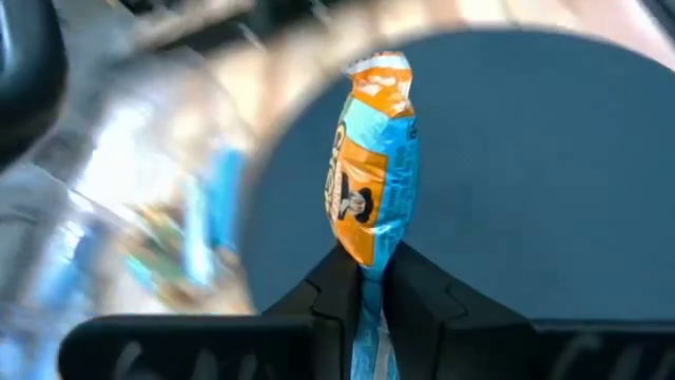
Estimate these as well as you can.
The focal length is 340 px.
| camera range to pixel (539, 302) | 22 cm |
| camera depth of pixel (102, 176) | 48 cm |
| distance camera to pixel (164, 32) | 57 cm |
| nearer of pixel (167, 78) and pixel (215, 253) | Pixel (215, 253) |
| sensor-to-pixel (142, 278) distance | 34 cm |
